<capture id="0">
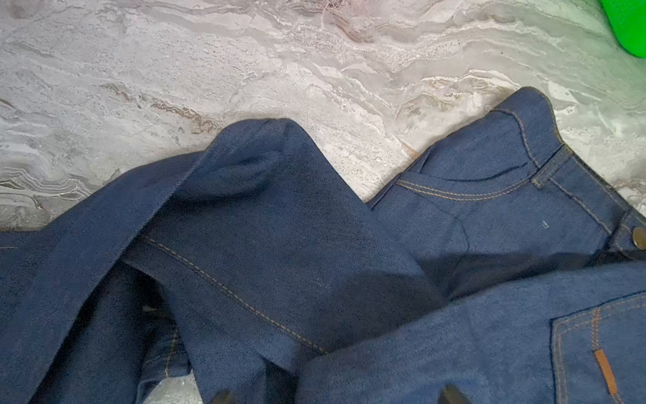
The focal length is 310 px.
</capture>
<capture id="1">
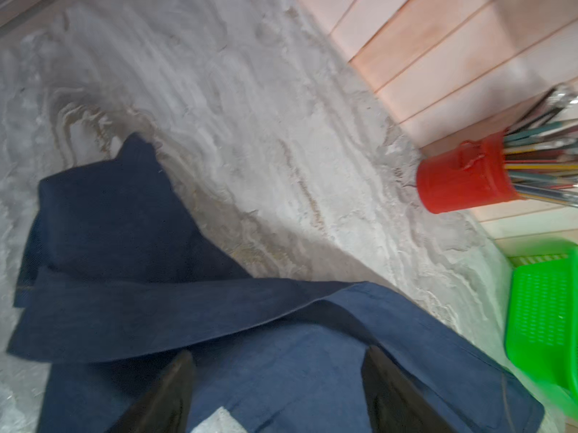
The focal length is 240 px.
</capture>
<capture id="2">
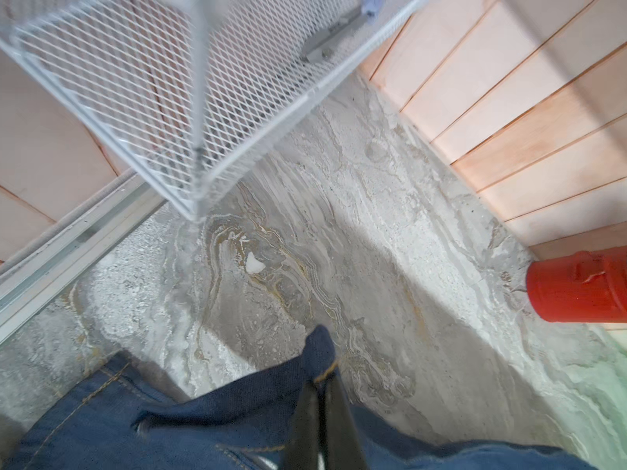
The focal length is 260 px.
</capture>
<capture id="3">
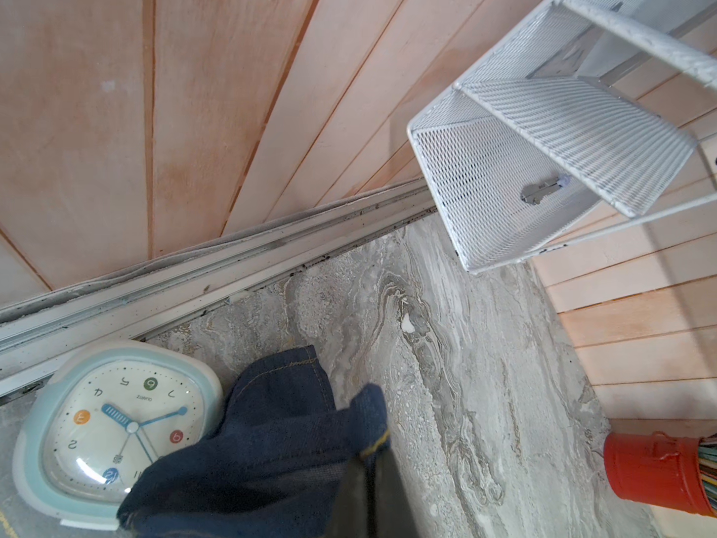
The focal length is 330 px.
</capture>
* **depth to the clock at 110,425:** 209 mm
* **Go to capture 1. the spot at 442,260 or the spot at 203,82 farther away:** The spot at 442,260
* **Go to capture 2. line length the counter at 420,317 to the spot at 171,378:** 275 mm
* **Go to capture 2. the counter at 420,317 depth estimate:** 324 mm
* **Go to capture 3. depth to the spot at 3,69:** 118 mm
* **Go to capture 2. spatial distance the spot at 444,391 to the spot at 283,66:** 359 mm
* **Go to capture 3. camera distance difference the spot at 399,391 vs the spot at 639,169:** 130 mm
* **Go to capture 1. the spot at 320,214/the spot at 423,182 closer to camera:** The spot at 320,214
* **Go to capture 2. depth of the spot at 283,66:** 186 mm
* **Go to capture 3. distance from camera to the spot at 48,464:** 189 mm
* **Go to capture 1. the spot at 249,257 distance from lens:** 253 mm
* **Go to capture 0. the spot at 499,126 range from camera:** 301 mm
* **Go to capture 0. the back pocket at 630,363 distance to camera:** 220 mm
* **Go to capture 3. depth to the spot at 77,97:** 139 mm
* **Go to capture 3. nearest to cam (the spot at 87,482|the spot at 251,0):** The spot at 251,0
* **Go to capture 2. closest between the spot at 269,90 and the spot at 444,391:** The spot at 269,90
